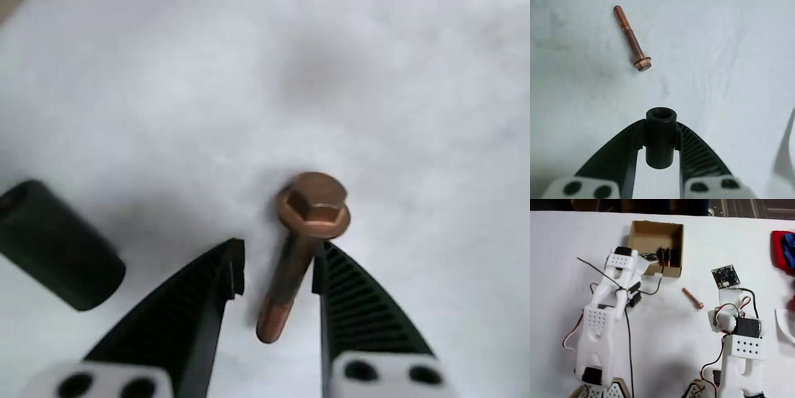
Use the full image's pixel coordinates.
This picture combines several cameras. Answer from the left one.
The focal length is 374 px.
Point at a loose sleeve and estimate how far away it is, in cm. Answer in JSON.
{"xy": [58, 244], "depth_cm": 10.0}
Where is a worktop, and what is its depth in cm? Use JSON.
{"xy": [398, 99], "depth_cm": 10.3}
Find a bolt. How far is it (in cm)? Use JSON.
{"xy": [313, 203], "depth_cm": 10.4}
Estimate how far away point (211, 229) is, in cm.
12.4
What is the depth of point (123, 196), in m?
0.114
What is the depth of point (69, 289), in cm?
10.3
